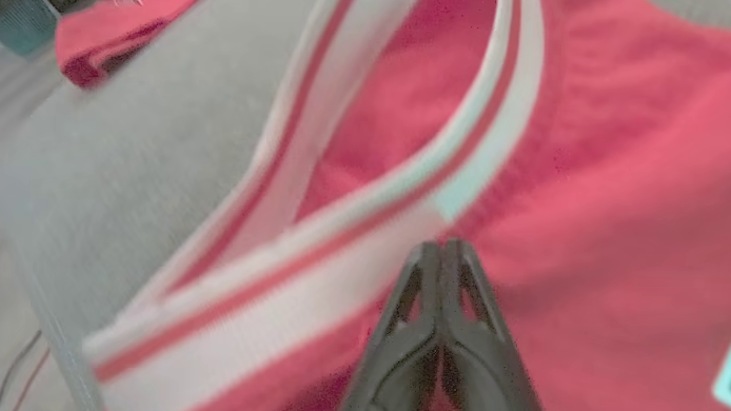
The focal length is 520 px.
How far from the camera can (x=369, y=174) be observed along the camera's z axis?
13.9cm

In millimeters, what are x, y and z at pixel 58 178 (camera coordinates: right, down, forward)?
(-181, -16, 332)

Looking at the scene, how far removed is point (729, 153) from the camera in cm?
8.3

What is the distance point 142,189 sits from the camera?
0.878 ft

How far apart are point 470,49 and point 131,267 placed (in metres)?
0.178

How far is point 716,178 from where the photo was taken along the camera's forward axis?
0.083 meters

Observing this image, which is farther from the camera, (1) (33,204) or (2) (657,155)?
(1) (33,204)

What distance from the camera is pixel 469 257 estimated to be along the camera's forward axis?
0.302 feet

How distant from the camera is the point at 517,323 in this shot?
0.095m

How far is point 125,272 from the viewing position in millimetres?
240

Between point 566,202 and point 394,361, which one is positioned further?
point 566,202

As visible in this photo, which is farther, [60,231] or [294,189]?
[60,231]

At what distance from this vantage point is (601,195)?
0.095m

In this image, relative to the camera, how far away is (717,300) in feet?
0.254

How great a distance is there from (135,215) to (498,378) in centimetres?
22.9

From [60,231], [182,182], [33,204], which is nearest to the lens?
[182,182]

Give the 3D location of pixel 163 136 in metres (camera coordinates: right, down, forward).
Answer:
(-0.103, -0.035, 0.285)

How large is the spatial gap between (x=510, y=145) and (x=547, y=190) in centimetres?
1.3

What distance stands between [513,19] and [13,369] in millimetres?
982

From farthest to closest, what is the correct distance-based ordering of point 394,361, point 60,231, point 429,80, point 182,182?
point 60,231 > point 182,182 > point 429,80 > point 394,361

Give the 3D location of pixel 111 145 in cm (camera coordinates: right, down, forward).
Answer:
(-14.3, -3.4, 31.5)

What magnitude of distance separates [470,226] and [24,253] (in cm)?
28.9

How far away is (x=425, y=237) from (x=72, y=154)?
0.987 feet
